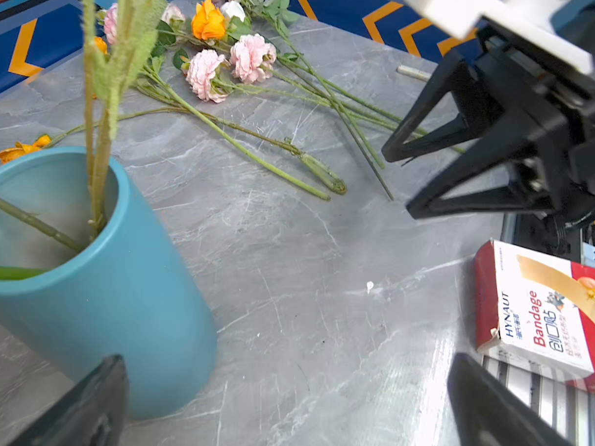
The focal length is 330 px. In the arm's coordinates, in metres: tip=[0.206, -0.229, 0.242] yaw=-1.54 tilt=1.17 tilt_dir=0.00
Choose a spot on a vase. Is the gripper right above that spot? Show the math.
Vase: pixel (113, 299)
Spot straight below the gripper: (270, 445)
Gap right in the picture ≈ -0.074 m
Gap up in the picture ≈ 0.037 m
Picture right, in the arm's axes = (cos(yaw), sin(yaw)) = (cos(-1.54), sin(-1.54)) = (0.031, -1.000)
Picture up, in the arm's axes = (-sin(yaw), cos(yaw)) = (1.000, 0.031)
Move = gap right × picture right + gap up × picture up = -0.074 × (0.031, -1.000) + 0.037 × (1.000, 0.031) = (0.035, 0.075) m
Goal = tip + move = (0.206, -0.229) + (0.035, 0.075) = (0.241, -0.154) m
Distance to move = √(0.035² + 0.075²) = 0.083 m
Lined up (within 0.02 m)? 0.083 ≥ 0.02, so no
